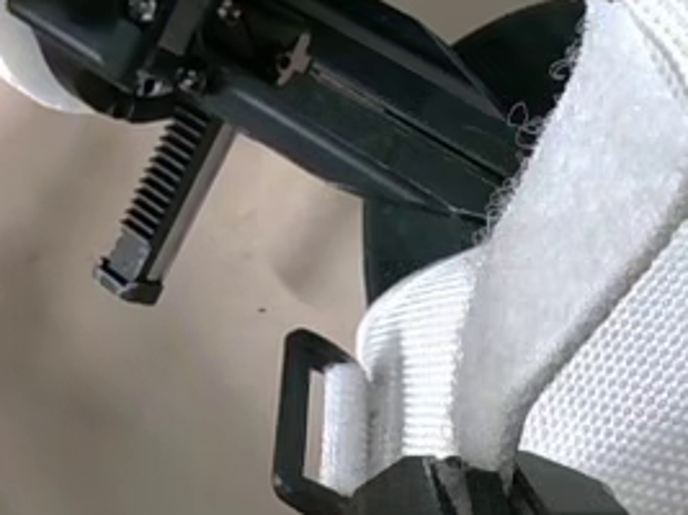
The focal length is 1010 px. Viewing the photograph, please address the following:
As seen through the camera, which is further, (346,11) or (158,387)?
(158,387)

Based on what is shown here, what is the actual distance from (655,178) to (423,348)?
110mm

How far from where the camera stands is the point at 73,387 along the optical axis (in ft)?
1.00

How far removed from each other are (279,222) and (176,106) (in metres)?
0.09

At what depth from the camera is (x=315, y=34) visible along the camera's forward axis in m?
0.17

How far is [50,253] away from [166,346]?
2.64 inches

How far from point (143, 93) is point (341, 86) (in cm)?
3.8

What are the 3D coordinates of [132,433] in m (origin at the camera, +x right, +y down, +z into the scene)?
(-0.060, 0.050, 0.282)

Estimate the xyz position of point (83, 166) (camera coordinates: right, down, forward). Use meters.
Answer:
(-0.082, -0.028, 0.327)

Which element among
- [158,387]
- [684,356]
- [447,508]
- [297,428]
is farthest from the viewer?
[158,387]

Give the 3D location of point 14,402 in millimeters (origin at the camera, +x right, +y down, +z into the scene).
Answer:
(-105, 47, 320)

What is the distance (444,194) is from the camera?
0.529ft

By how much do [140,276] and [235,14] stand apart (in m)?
0.05

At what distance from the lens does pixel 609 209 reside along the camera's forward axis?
0.244 ft

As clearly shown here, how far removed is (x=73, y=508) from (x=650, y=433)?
20.5 cm

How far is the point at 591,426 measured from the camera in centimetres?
13.2

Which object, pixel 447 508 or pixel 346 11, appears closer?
pixel 447 508

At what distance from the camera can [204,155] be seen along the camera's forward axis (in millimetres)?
193

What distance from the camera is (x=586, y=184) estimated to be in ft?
0.25

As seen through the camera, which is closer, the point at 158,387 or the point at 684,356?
the point at 684,356

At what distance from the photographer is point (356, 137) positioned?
0.542ft

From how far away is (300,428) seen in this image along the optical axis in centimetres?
17.2

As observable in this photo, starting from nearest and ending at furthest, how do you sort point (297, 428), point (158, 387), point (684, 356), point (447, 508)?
point (447, 508) < point (684, 356) < point (297, 428) < point (158, 387)
